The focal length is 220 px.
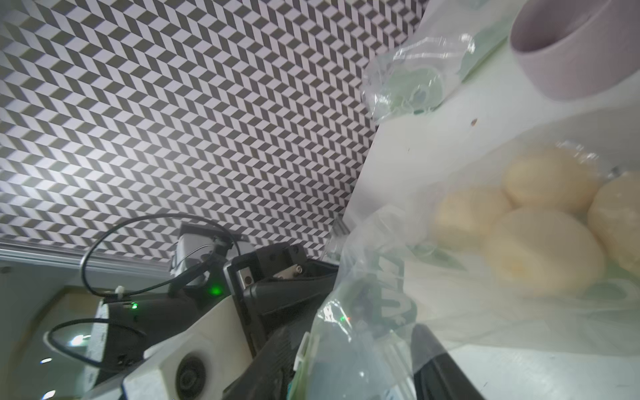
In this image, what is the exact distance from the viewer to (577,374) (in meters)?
0.191

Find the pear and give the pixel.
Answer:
(544, 249)

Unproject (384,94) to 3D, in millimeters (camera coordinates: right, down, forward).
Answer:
(114, -216, 465)

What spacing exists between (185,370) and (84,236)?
690 mm

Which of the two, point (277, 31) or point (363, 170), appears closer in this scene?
point (277, 31)

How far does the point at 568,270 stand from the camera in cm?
18.3

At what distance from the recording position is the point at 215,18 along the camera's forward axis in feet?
1.522

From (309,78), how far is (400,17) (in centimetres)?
27.3

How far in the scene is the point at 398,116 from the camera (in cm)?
51.6

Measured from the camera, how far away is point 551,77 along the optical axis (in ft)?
0.763

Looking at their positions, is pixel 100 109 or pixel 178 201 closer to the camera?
pixel 100 109

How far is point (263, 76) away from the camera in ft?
1.736

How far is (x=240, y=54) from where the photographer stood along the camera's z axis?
499 millimetres

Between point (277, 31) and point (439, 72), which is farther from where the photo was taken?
point (277, 31)

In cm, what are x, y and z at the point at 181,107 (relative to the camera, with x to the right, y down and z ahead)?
(-33.8, -21.0, 50.6)

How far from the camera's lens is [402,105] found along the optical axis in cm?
45.4

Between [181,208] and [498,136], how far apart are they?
2.265 feet

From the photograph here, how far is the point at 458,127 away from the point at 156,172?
657mm
